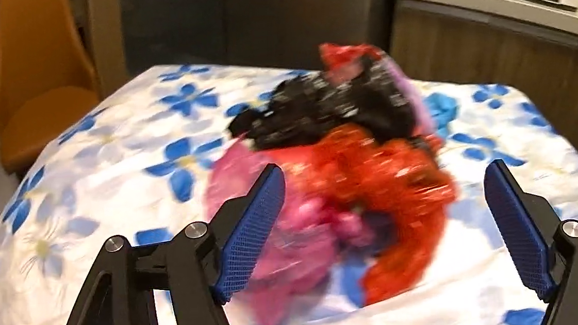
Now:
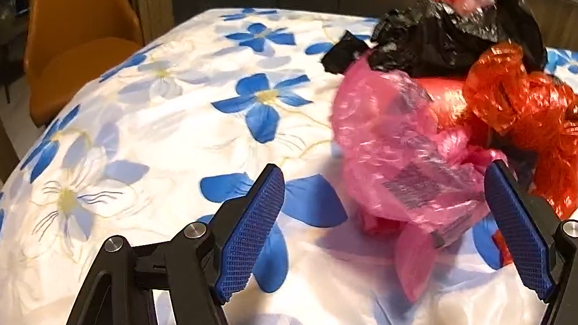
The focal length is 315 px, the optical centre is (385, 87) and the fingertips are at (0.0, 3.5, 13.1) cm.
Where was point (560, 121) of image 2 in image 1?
[401, 188]
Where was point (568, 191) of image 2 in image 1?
[420, 248]
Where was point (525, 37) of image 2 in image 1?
[387, 107]
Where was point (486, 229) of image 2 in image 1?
[352, 274]
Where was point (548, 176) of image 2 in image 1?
[402, 233]
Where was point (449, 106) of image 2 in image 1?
[306, 176]
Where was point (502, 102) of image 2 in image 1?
[347, 174]
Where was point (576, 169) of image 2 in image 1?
[432, 226]
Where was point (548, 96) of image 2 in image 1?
[394, 166]
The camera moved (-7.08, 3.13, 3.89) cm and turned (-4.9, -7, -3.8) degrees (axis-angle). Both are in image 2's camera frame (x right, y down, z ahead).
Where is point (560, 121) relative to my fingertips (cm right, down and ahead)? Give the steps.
In image 1: (401, 188)
Lens distortion: too large to triangulate
Depth by eye ≈ 16.6 cm
Right of the camera ≈ 10.4 cm
Down from the camera ≈ 2.0 cm
From the fingertips = (right, down, depth) − fingertips = (10.4, 2.0, 16.6) − (0.0, 3.5, 13.1) = (10.4, -1.5, 3.5) cm
Would closing now pinch that exact spot? no
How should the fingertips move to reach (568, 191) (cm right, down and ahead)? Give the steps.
In image 1: (420, 248)
Lens distortion: too large to triangulate
Depth by eye ≈ 16.1 cm
Right of the camera ≈ 11.2 cm
Down from the camera ≈ 6.4 cm
From the fingertips = (right, down, depth) − fingertips = (11.2, 6.4, 16.1) − (0.0, 3.5, 13.1) = (11.2, 2.9, 3.0) cm
Would closing now pinch that exact spot? no
